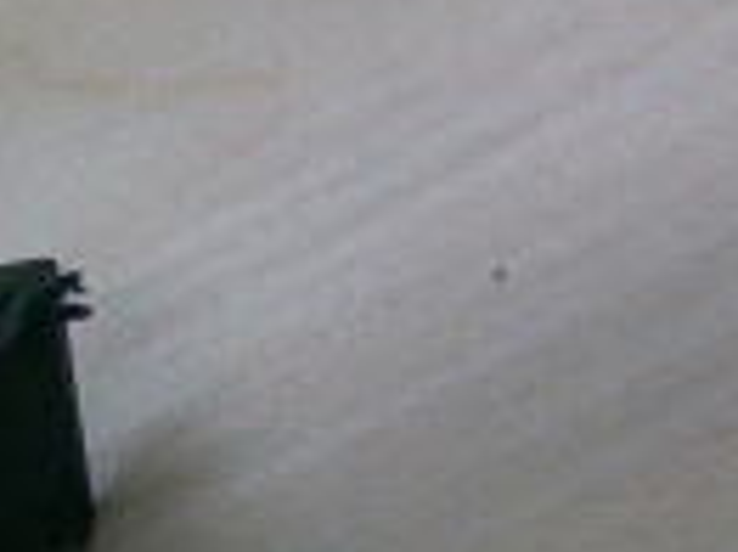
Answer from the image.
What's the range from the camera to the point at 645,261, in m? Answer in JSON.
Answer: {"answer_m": 0.105}
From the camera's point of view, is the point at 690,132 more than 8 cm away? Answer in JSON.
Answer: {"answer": true}
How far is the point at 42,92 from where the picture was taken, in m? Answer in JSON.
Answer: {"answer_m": 0.122}
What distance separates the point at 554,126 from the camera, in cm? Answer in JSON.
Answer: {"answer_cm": 11.2}
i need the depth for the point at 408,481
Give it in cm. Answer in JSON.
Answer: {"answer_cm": 10.1}
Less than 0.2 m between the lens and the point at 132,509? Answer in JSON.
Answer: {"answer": true}
